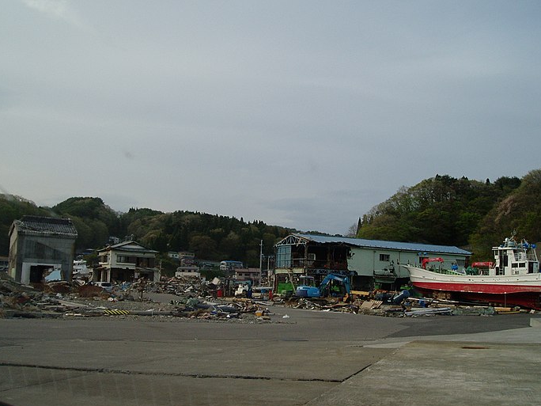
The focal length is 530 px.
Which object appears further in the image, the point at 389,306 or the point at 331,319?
the point at 389,306

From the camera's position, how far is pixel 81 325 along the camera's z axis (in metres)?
18.7

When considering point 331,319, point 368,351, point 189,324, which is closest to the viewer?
point 368,351

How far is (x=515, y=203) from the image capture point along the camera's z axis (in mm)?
67632

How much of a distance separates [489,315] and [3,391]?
32916 millimetres

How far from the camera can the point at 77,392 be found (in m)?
7.26

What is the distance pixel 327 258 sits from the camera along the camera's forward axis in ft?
202

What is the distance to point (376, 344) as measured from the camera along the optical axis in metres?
14.8

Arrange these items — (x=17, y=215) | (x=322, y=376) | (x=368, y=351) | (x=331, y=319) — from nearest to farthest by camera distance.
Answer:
(x=322, y=376) < (x=368, y=351) < (x=331, y=319) < (x=17, y=215)

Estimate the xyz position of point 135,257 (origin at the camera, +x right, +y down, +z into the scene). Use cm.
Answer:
(-1927, 782, 7580)

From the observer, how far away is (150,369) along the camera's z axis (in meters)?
9.36

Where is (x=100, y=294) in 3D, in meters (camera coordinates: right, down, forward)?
(-12.79, 6.83, 39.71)

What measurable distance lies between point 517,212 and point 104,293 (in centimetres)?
5146

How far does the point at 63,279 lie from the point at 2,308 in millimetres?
27282

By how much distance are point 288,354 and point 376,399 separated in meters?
5.28

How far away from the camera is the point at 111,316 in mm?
23736

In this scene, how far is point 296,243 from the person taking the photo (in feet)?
202

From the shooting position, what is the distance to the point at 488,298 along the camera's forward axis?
146ft

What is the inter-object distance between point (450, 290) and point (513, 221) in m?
23.4

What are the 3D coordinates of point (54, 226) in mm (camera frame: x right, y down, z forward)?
(-19638, 2164, 48065)

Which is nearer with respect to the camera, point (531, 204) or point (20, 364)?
point (20, 364)

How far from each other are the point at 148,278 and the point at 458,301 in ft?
153

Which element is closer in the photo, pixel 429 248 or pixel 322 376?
pixel 322 376
